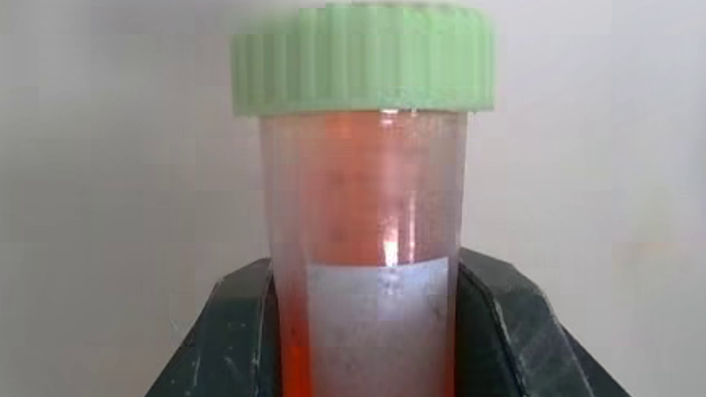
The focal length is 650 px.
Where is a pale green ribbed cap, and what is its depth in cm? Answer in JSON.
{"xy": [361, 54], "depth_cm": 7.0}
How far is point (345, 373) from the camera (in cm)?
7.7
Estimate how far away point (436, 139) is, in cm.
7.5
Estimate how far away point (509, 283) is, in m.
0.08
